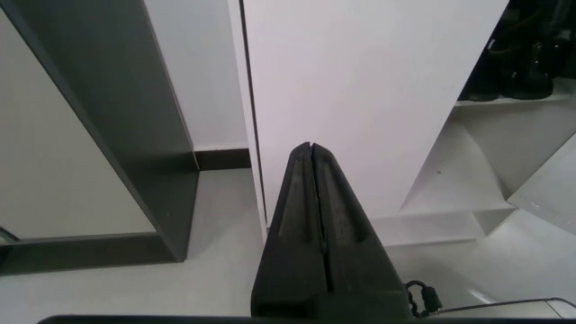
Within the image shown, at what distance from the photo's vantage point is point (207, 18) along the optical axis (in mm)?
521

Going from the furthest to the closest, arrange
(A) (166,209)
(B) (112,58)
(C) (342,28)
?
1. (A) (166,209)
2. (B) (112,58)
3. (C) (342,28)

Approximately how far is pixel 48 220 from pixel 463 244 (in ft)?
2.727

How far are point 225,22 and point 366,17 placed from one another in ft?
1.111

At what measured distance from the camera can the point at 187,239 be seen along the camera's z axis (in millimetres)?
675

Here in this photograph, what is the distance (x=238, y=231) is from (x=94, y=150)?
38.5 centimetres

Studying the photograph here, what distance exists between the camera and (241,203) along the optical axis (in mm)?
743

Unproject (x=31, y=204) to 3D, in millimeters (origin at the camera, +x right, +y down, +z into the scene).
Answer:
(-396, 60, 453)

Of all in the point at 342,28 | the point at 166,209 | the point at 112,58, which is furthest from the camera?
the point at 166,209

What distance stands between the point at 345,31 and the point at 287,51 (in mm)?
59

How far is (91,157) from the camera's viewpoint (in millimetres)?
386

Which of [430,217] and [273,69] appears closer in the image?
[273,69]

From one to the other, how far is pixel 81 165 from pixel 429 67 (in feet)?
1.484

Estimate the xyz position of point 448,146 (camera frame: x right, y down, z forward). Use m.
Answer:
(0.358, -0.044, 0.653)

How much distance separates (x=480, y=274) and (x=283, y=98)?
23.55 inches

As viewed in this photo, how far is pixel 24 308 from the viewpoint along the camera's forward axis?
0.591 metres

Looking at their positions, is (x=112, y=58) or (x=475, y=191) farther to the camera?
(x=475, y=191)

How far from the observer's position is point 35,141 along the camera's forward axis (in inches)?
14.08

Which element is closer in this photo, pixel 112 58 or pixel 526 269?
pixel 112 58

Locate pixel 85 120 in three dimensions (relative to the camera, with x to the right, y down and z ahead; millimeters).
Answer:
(-236, -54, 343)

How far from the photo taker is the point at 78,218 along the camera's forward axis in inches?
19.33

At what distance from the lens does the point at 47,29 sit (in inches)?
11.15

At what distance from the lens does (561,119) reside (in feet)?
1.511
